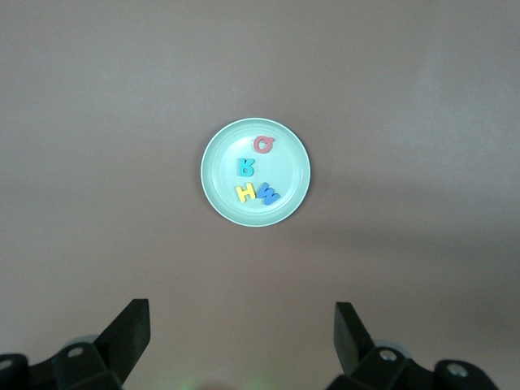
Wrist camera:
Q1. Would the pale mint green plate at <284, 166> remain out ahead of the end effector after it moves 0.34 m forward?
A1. Yes.

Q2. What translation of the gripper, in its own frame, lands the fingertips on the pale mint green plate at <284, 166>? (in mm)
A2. right by 51, up by 83, forward by 435

